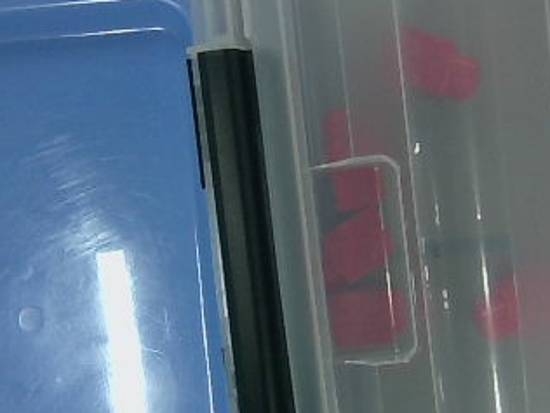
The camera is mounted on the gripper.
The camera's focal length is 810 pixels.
| direct distance pixel x=98, y=345–pixel x=96, y=311 (inches) | 0.9 |
| pixel x=159, y=405 depth value (inches) | 19.8 |
| estimated depth of pixel x=82, y=213 (inches) | 19.7 |
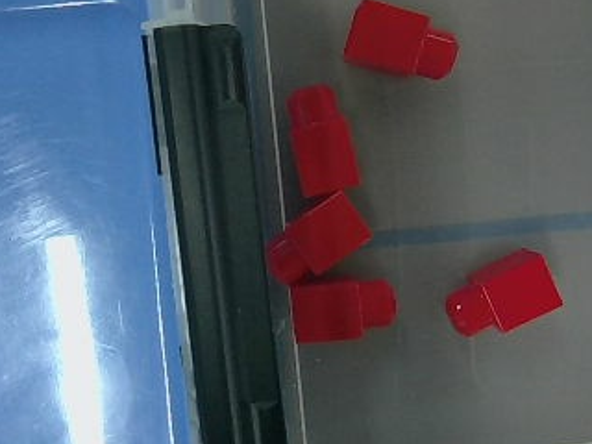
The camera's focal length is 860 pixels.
| direct distance pixel x=276, y=413–pixel x=182, y=211 (inches) | 3.5 |
| pixel x=587, y=84 depth value (inches) | 19.7 |
| estimated depth of pixel x=209, y=135 (inches) | 12.4 |
